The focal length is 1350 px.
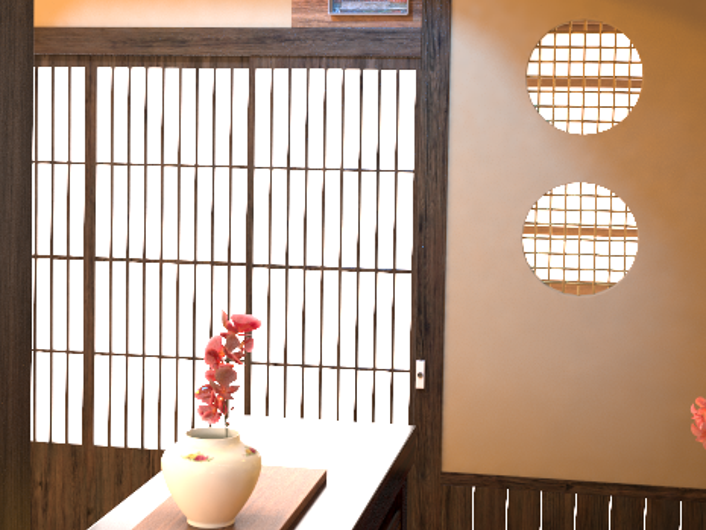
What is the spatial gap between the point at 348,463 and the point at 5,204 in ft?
6.39

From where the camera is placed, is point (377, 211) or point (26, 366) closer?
point (26, 366)

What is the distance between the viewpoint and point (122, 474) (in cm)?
542

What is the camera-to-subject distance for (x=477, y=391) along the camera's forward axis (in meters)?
5.09

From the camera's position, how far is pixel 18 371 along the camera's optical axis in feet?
4.26

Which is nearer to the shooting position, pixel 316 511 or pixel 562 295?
pixel 316 511

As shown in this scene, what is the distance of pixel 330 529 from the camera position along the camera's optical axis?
8.55 feet

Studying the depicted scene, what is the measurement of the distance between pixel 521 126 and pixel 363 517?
2.52 metres

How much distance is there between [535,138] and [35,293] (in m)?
2.09

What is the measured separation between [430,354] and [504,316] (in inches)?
12.4

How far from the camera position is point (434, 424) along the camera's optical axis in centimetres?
512

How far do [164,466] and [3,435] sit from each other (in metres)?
1.26

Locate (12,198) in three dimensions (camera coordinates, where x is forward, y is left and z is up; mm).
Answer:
(1263, 321, 63)

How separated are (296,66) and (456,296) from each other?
1.06 m

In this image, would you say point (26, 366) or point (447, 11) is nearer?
point (26, 366)

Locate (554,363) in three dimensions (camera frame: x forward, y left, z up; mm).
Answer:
(5026, -747, -363)

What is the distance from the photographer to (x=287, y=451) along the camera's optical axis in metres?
3.20

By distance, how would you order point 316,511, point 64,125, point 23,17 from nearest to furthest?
1. point 23,17
2. point 316,511
3. point 64,125

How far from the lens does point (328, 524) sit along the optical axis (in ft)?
8.65

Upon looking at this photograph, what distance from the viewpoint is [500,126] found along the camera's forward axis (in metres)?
4.97

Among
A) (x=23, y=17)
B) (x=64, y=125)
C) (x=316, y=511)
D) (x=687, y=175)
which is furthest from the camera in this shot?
(x=64, y=125)

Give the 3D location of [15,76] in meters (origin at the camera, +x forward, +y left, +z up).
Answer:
(1.26, 0.32, 0.18)

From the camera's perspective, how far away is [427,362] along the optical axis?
5.10 meters
